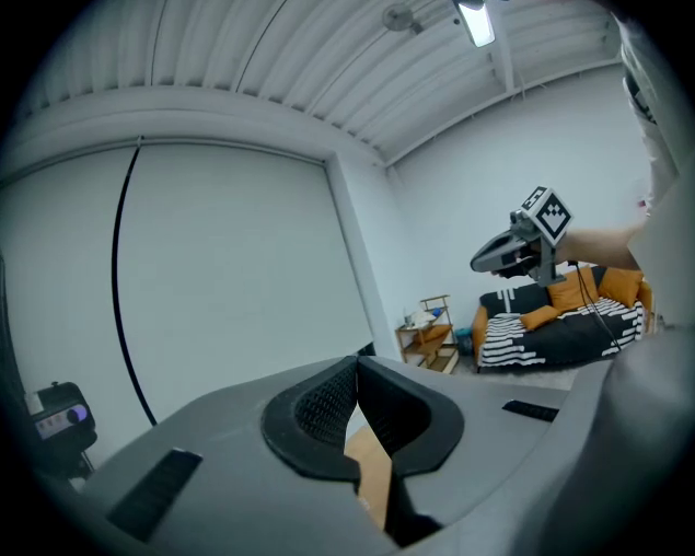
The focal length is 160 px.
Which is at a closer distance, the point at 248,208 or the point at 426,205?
the point at 248,208

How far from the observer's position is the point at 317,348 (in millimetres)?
1148

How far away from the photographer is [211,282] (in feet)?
2.631

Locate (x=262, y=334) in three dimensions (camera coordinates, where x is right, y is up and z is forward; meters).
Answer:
(-0.525, -0.347, 0.930)

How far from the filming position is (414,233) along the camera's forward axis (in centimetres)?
203.2

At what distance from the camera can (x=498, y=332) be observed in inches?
44.89

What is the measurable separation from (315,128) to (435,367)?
269.0 centimetres

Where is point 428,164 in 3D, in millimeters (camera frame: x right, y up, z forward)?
(1026, 1445, 1734)

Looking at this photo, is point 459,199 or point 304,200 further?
point 459,199

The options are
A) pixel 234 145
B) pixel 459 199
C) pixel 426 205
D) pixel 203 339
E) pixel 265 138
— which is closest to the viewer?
pixel 203 339

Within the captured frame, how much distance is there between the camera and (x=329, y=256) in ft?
4.622

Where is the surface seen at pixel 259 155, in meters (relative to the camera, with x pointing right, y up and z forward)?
(-0.755, 1.044, 1.134)

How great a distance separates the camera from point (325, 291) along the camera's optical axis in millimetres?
1306

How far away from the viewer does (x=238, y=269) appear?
0.917 meters

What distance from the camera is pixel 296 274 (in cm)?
117.2

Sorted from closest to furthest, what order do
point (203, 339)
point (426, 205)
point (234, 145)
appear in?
1. point (203, 339)
2. point (234, 145)
3. point (426, 205)

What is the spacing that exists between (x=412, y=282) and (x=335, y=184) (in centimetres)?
135.5

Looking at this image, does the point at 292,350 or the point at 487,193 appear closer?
the point at 292,350

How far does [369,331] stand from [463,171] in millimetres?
2077

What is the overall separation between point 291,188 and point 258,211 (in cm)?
40.0

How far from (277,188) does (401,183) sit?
165.1cm

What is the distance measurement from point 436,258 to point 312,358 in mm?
1761

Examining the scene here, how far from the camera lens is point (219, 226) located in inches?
34.51
